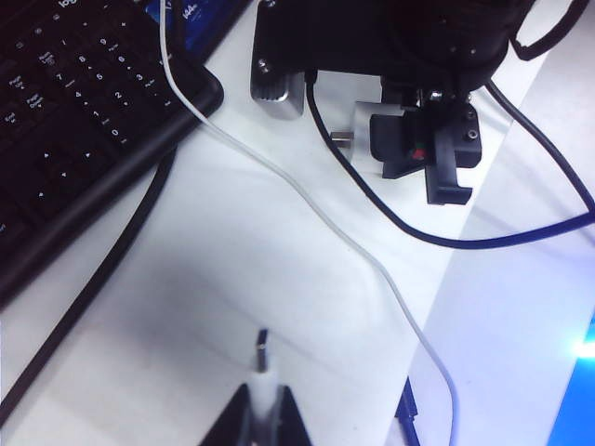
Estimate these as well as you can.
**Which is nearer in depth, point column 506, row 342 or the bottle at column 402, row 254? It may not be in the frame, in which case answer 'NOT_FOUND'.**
NOT_FOUND

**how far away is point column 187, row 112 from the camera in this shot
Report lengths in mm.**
~290 mm

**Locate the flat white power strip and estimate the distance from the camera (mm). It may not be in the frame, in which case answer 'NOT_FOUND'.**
NOT_FOUND

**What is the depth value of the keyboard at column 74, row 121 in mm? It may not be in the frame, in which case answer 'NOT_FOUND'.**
~284 mm

